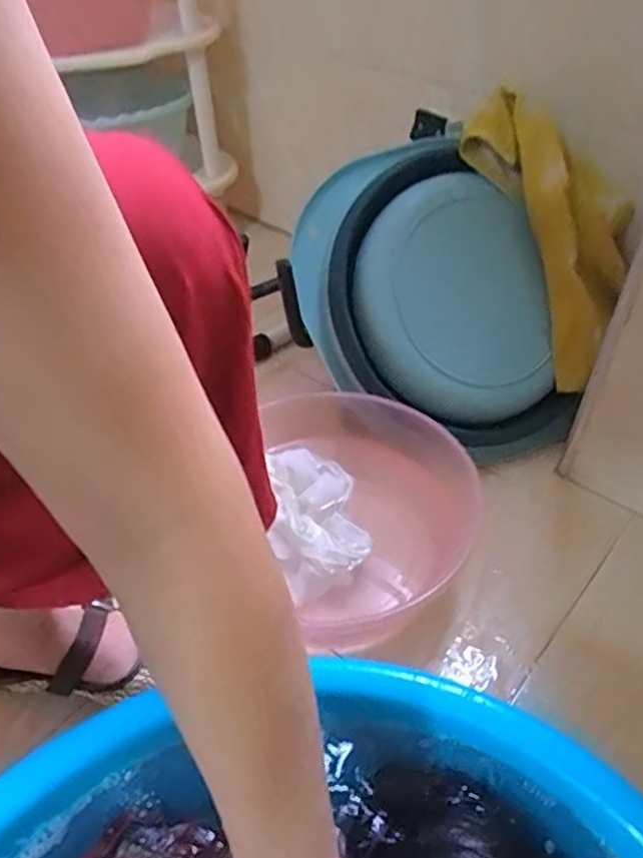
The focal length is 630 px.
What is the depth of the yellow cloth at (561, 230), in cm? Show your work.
Edge pixels: (484, 99), (594, 366)
Physical size ≈ 32.9 cm
Apparent size = √((594 − 484)² + (366 − 99)²) = 289 px
Depth = focal length × physical size ÷ apparent size = 630 × 32.9 ÷ 289 = 71.7 cm
